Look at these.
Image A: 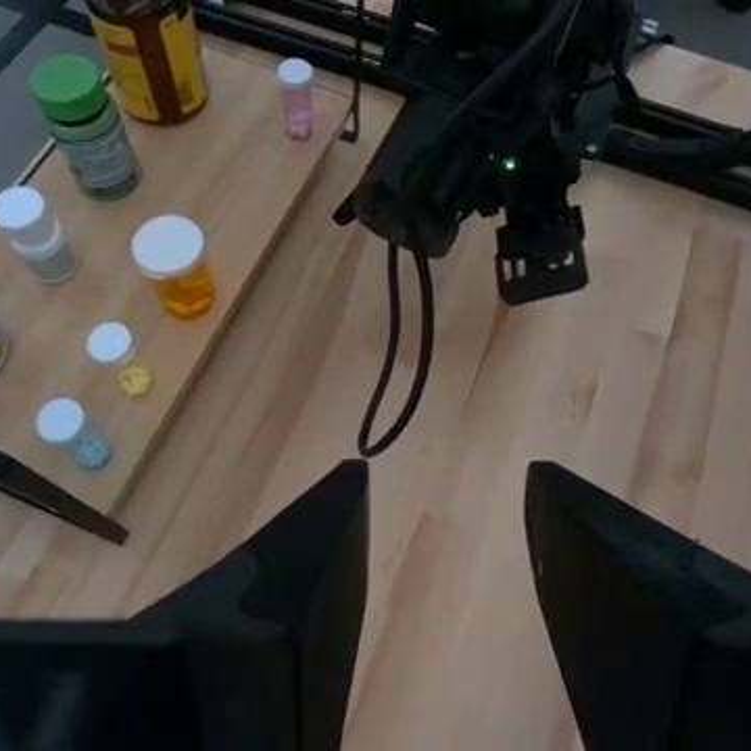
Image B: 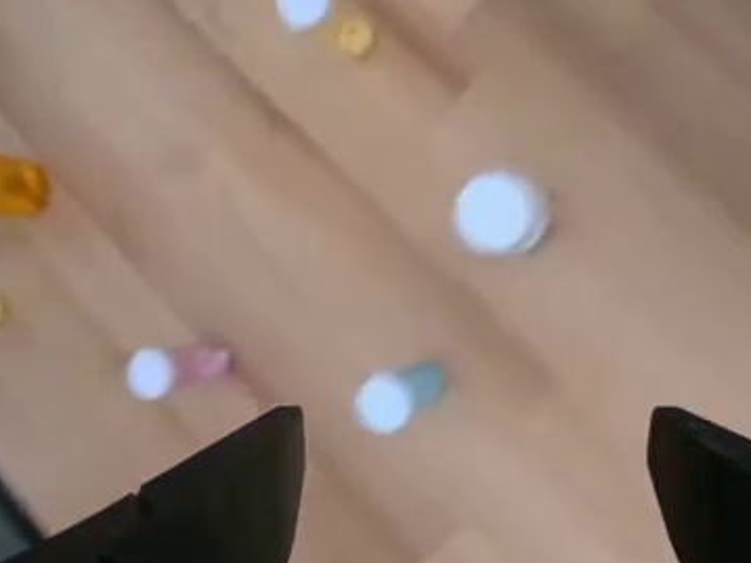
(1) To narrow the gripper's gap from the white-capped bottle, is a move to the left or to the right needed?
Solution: right
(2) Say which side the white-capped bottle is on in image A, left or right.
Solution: left
